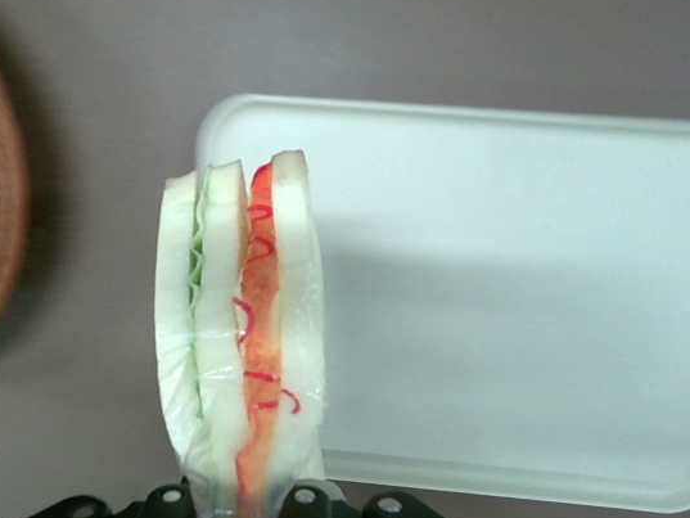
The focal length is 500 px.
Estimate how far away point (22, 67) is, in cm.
32.1
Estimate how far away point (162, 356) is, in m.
0.14
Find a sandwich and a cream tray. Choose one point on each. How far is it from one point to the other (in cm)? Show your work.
Sandwich: at (240, 343), depth ≈ 13.7 cm
Cream tray: at (509, 305), depth ≈ 33.8 cm
Offset in the image plane ≈ 16.6 cm
Depth offset = 33.8 - 13.7 = 20.1 cm
Distance = √(offset in the image plane² + depth offset²) = √(16.6² + 20.1²) = 26.1 cm
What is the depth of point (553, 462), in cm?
36.7
